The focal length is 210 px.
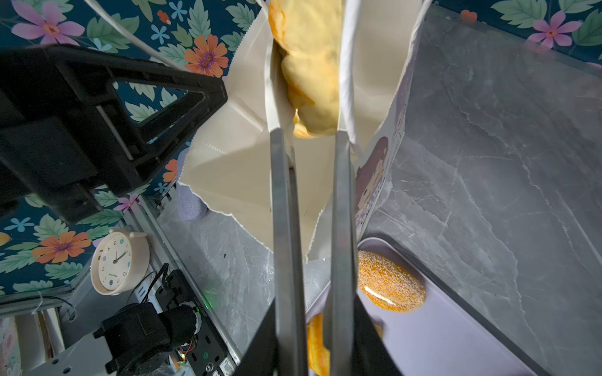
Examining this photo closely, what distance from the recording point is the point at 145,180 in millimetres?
122

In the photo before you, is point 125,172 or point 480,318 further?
point 480,318

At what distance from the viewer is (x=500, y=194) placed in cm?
32.4

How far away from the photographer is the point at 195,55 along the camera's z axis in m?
0.447

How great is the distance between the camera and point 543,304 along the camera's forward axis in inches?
11.19

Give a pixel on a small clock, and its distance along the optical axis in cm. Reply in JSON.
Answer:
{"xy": [116, 262], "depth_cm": 46.6}

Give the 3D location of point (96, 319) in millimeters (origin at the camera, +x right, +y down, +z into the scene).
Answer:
(-505, 298, 488)

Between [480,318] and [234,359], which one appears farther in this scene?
[234,359]

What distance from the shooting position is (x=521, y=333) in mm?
284

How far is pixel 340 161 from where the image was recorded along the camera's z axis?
0.297 feet

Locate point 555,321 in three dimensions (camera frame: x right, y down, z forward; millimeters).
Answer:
(316, 174, 277)

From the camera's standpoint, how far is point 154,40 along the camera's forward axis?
15.22 inches

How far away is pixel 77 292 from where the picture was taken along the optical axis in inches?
20.51

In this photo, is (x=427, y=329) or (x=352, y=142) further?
(x=427, y=329)

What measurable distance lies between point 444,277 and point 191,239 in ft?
1.611

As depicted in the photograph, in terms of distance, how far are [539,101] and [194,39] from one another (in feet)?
2.062

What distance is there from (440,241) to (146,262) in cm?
59.7
